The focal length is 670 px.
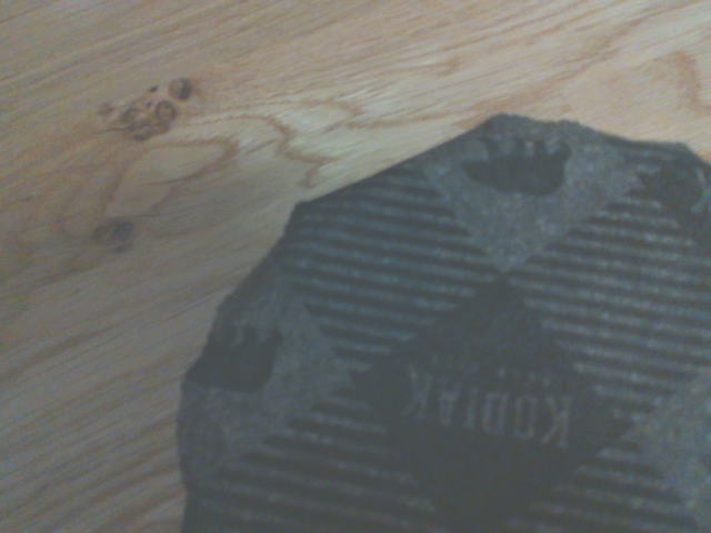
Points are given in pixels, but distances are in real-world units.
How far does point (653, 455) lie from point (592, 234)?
0.032m

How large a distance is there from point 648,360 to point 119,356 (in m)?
0.137

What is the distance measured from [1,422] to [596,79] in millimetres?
195

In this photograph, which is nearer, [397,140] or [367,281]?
[367,281]

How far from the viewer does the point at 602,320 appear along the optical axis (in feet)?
0.315

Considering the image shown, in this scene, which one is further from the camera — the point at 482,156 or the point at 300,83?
the point at 300,83

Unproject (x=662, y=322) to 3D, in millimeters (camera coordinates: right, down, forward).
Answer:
(43, 9, 96)

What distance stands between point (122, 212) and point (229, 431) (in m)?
0.122

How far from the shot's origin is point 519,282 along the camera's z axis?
98 millimetres

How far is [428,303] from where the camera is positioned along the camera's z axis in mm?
97

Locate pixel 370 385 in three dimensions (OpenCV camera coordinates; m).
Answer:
(0.002, 0.017, 0.093)

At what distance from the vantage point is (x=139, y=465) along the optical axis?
17.3 centimetres

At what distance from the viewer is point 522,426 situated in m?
0.091

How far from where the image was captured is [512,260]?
10.0 centimetres

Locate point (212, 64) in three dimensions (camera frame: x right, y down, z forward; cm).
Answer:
(-4.5, -6.2, 21.3)

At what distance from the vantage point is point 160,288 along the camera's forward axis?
0.618ft

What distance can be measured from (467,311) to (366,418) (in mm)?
21

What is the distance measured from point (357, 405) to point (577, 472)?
0.030 metres

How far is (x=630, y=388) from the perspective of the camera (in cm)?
9.2

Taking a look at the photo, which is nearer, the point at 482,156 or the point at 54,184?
the point at 482,156

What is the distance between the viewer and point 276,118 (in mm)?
206
